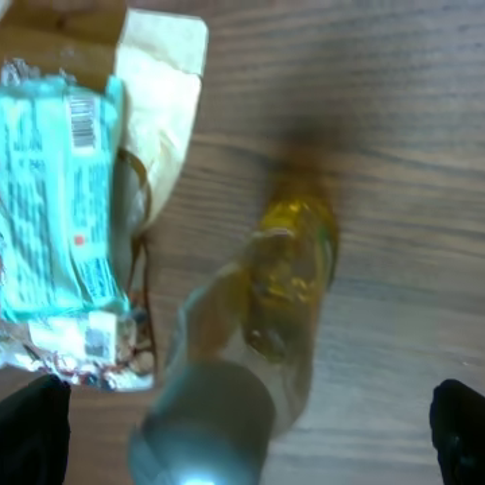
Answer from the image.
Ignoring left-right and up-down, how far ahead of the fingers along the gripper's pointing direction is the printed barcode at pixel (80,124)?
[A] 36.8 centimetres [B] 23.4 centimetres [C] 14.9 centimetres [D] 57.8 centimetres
C
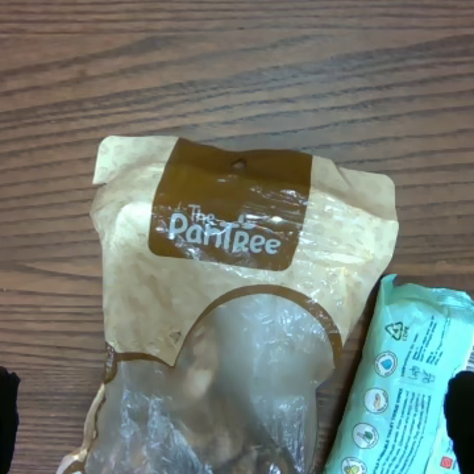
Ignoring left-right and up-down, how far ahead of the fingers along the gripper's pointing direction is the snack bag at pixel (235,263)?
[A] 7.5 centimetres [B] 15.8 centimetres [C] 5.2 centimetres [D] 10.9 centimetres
D
